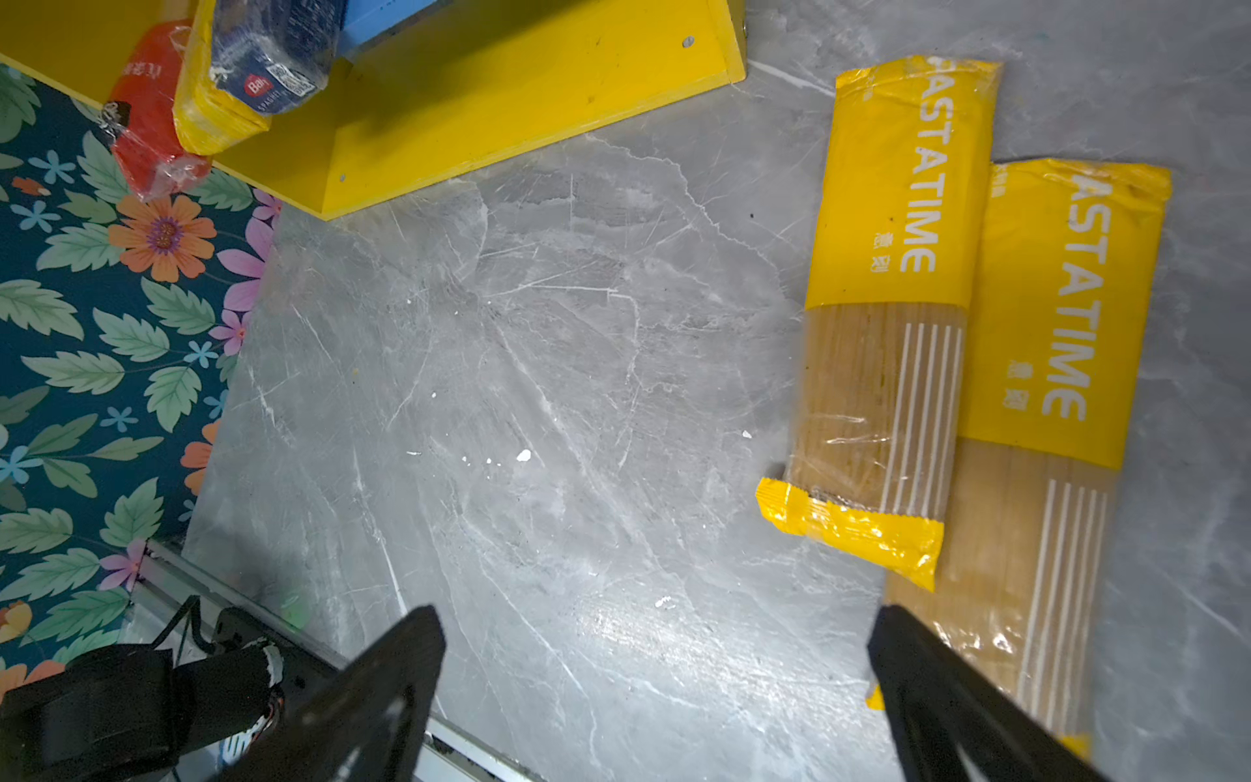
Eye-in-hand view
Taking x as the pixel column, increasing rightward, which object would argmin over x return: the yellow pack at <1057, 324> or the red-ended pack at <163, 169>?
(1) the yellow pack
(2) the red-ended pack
2
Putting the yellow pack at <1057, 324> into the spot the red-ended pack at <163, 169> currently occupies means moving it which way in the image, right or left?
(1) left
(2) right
1
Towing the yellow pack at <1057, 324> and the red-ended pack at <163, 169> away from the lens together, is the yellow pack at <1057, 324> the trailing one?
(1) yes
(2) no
1
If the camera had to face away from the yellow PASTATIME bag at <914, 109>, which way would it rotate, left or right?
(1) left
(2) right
1
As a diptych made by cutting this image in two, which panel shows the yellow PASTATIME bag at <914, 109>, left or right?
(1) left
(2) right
2
